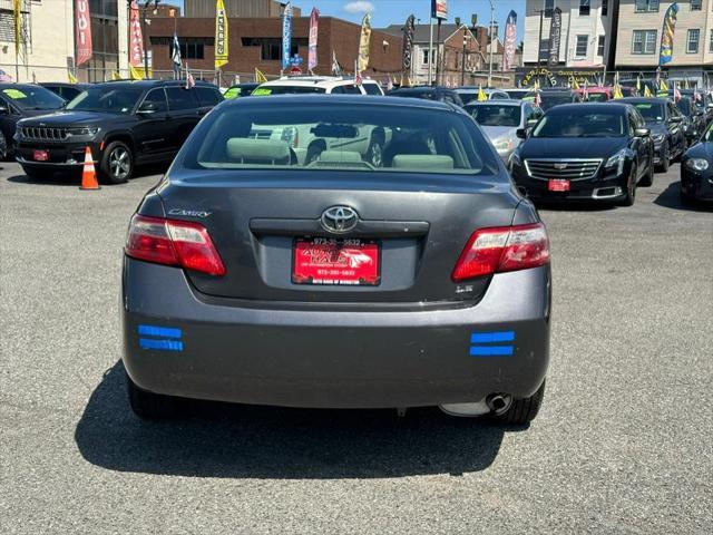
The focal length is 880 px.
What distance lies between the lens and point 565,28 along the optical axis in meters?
72.4

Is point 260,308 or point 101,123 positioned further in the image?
point 101,123

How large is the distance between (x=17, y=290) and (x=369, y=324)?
4933 mm

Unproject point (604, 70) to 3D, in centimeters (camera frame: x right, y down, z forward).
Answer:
(1928, -1529, 6856)

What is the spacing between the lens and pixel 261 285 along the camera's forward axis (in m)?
3.56

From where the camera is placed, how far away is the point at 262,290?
356cm

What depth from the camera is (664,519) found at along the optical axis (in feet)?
11.6

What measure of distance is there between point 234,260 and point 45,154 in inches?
512

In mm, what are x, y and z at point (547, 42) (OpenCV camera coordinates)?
(16161, -18988, 74562)

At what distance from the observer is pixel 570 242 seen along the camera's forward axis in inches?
417

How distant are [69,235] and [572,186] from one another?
7255 millimetres

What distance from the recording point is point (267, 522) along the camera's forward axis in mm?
3479

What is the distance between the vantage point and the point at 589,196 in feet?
43.4

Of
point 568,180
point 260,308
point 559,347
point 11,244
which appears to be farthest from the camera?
point 568,180

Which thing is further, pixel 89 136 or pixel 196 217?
pixel 89 136

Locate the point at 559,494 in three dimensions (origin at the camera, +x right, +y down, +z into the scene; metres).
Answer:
(0.87, 0.97, 3.77)

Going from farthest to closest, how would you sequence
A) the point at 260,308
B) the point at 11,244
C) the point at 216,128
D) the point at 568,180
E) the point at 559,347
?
the point at 568,180 → the point at 11,244 → the point at 559,347 → the point at 216,128 → the point at 260,308

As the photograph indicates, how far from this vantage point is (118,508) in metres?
3.58

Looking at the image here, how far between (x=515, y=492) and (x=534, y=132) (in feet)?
39.2

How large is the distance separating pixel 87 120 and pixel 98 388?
11.4m

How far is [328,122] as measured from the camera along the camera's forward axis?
4.63m

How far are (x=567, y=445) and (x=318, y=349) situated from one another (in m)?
1.52
